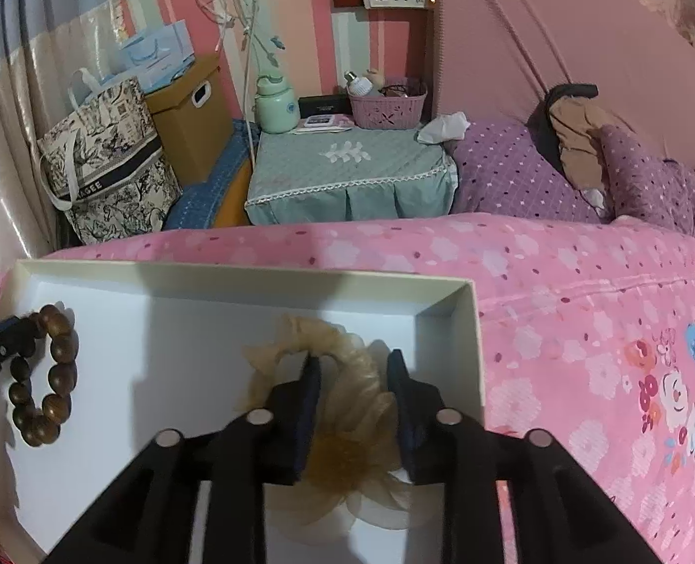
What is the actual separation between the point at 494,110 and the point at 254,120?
2.190 feet

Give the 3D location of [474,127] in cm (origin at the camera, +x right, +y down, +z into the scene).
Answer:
(29.3, -35.7, 60.7)

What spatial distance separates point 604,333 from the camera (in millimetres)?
119

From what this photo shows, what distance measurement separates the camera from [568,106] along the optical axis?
1.742 feet

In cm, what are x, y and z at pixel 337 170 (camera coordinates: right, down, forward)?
(-2.2, -24.2, 63.9)

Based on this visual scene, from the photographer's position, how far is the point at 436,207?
2.087ft

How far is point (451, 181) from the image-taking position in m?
0.60

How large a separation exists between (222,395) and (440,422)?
0.325 ft

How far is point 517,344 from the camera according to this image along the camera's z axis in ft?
0.41

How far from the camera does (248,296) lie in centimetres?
13.9

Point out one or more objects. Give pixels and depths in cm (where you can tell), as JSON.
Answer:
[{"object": "cardboard box", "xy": [191, 115], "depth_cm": 55.3}, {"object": "dark wooden bead bracelet", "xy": [63, 351]}, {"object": "white shallow box", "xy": [231, 275], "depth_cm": 12.6}, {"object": "beige flower hair tie", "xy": [351, 431]}]

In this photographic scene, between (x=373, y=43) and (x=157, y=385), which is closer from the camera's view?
(x=157, y=385)

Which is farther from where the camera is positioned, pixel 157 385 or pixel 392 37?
pixel 392 37

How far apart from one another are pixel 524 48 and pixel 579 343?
2.438 ft

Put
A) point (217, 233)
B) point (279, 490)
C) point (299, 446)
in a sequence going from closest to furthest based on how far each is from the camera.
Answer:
point (299, 446) → point (279, 490) → point (217, 233)

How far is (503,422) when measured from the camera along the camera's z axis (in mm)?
110

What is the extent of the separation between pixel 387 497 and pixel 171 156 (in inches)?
28.05

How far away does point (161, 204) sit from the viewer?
0.53 meters
